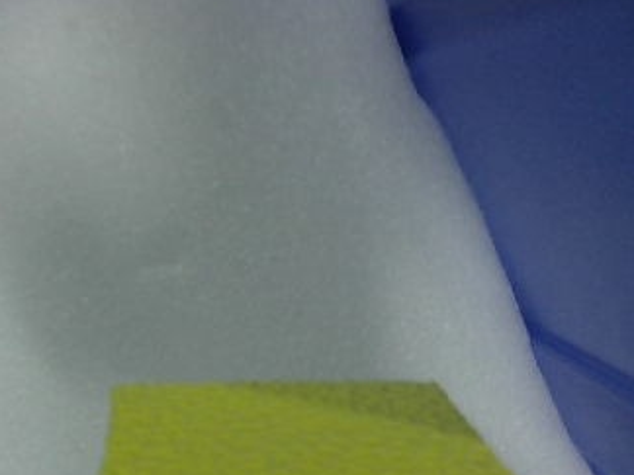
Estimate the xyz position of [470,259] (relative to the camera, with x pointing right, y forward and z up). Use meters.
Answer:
(0.034, 0.206, -0.005)

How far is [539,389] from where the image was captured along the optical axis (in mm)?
213

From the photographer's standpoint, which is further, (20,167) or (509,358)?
(509,358)

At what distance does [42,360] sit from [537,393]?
11.4cm

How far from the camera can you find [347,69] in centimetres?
19.9

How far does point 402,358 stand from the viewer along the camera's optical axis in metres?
0.21

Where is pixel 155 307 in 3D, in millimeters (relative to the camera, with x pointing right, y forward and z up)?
(-36, 200, -16)

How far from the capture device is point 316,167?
0.20 meters

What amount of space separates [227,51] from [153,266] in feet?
0.16

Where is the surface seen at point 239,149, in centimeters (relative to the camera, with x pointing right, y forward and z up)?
(-1.7, 19.7, 1.9)

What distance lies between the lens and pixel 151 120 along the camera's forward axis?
193mm

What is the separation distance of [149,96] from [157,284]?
4.1 centimetres

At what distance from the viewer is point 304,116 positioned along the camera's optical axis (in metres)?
0.20

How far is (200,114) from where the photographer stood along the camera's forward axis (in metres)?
0.20

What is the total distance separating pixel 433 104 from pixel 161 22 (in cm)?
5.9

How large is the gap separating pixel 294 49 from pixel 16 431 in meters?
0.10

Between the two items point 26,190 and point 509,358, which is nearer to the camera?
point 26,190

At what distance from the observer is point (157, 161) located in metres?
0.19

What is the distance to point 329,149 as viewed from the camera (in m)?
0.20

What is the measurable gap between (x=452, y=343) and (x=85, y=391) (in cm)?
8.5
